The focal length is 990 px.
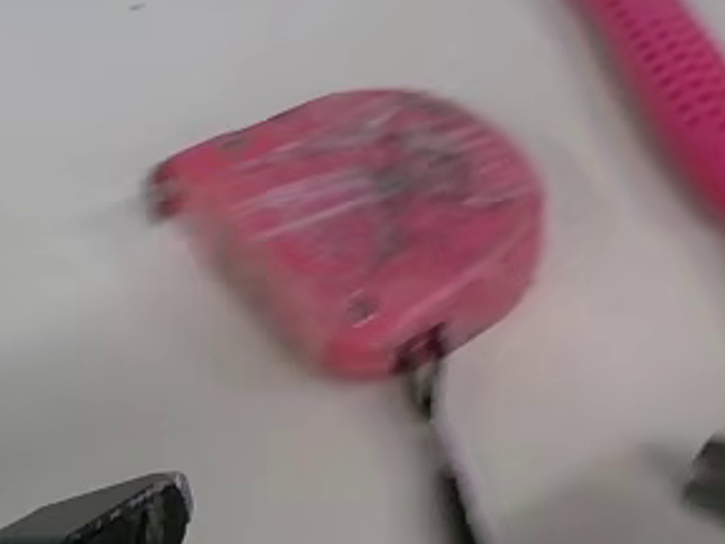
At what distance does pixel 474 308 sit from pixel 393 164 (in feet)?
0.100

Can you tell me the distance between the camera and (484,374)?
0.521ft

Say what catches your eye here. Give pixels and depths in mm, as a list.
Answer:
- pink tape measure [356, 227]: 165 mm

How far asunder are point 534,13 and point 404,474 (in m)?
0.125

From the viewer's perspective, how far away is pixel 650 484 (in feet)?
0.463

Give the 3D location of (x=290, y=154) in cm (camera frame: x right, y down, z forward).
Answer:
(-1.2, -2.0, 17.8)

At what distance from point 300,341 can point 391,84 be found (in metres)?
0.073

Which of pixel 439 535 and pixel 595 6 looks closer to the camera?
pixel 439 535

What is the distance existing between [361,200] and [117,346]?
4.6cm

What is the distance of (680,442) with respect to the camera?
14.8 cm

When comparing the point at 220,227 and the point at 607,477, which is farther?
the point at 220,227

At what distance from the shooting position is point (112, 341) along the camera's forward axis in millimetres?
163

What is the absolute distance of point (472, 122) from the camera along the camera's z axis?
0.182 metres

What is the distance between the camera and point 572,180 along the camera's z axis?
0.629 ft

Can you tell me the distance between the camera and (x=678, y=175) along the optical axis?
19.3 centimetres

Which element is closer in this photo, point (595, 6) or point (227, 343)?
point (227, 343)

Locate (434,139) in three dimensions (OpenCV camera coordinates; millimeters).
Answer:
(13, -23, 179)

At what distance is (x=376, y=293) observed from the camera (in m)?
0.155
